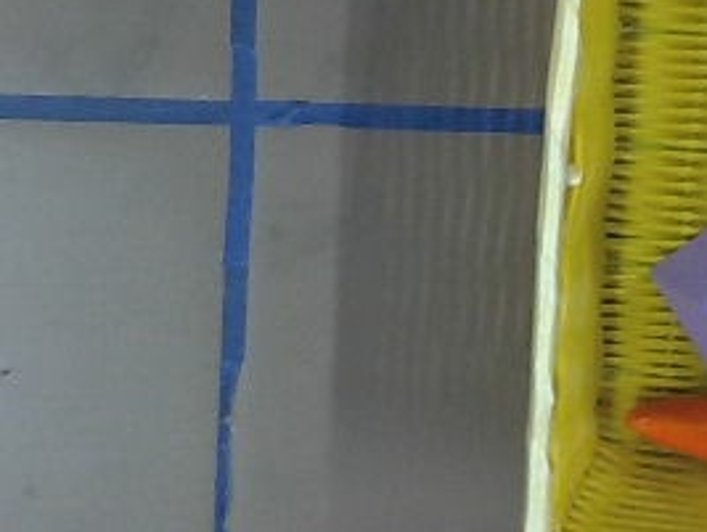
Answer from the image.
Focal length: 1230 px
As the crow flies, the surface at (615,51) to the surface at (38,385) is 10.4 inches.
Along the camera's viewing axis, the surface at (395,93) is 18.9 inches out.
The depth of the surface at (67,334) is 19.5 inches.
